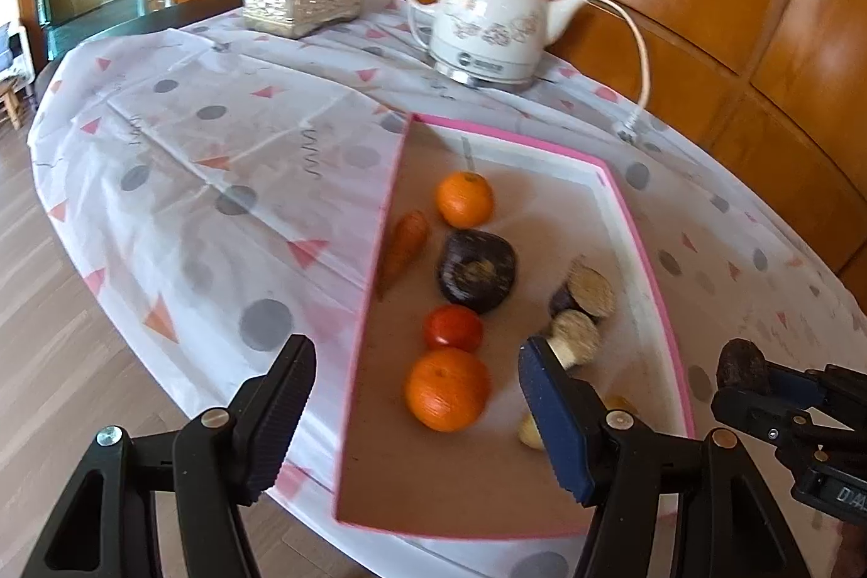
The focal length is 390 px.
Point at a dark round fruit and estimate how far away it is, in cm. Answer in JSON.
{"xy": [476, 270], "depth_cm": 21.3}
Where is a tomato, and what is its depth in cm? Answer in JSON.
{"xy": [454, 327], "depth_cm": 18.8}
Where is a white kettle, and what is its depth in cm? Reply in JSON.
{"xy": [491, 21], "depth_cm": 39.5}
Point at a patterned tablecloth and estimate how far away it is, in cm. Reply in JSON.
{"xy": [218, 153], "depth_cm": 28.3}
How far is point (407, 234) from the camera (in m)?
0.232
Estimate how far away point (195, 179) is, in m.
0.257
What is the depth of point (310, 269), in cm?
22.4
